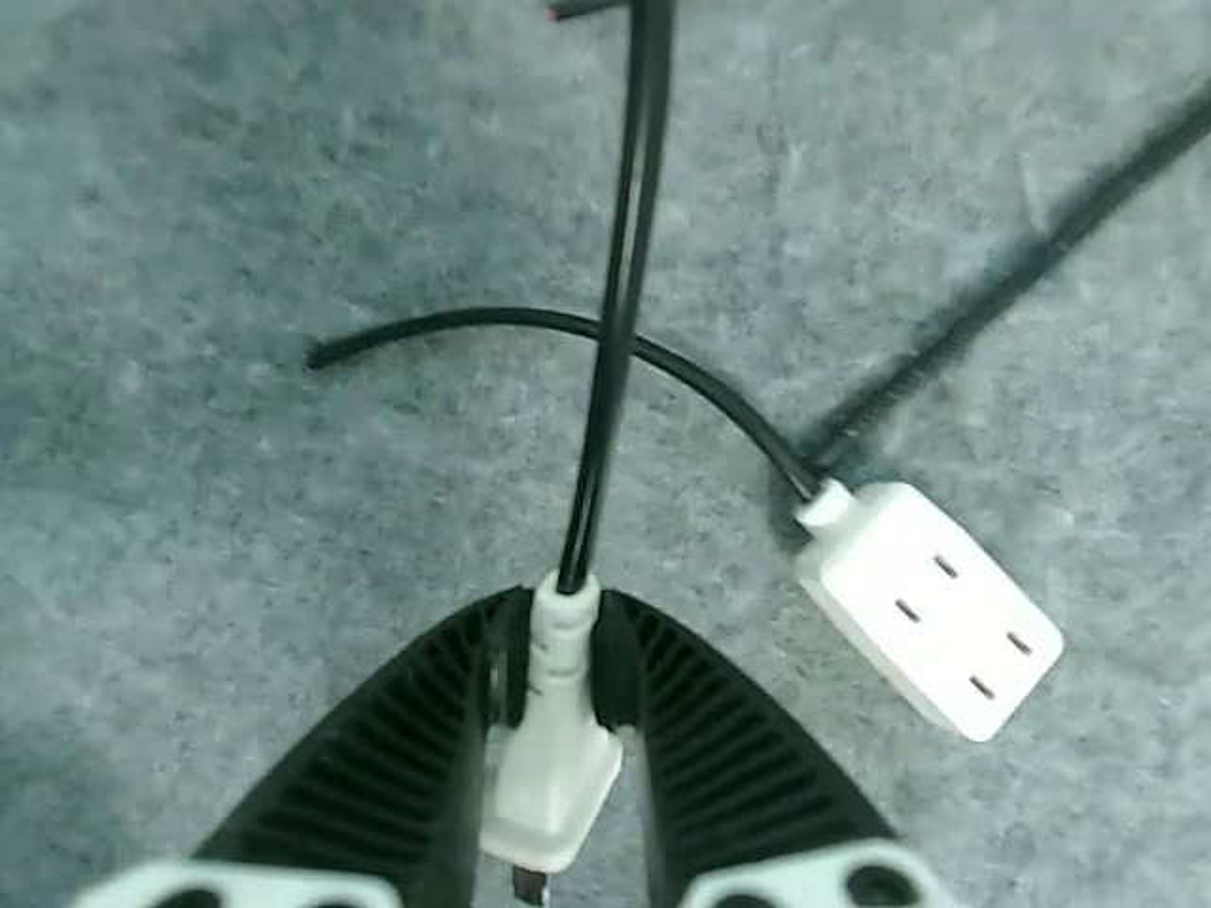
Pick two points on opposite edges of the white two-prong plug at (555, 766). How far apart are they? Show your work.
True span ≈ 4.1 cm
Edges: (530, 870), (599, 590)
Span in pixels = sqrt((599 - 530)^2 + (870 - 590)^2) = 288 px
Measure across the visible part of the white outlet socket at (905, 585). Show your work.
True span ≈ 5.5 cm
Edges: (816, 496), (1021, 701)
Span in pixels = sqrt((1021 - 816)^2 + (701 - 496)^2) = 290 px
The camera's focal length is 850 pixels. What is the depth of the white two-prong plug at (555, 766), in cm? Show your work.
Distance = focal length * true span / span in pixels = 850 * 4.1 / 288 = 12.1 cm
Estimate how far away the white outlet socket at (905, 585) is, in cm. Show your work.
Distance = focal length * true span / span in pixels = 850 * 5.5 / 290 = 16.1 cm
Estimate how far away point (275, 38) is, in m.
0.185
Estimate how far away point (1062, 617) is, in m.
0.184
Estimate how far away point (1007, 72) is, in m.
0.171
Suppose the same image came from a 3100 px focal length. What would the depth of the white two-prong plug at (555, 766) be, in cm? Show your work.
Distance = focal length * true span / span in pixels = 3100 * 4.1 / 288 = 44.1 cm
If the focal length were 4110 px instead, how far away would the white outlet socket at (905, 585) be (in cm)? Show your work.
Distance = focal length * true span / span in pixels = 4110 * 5.5 / 290 = 77.9 cm
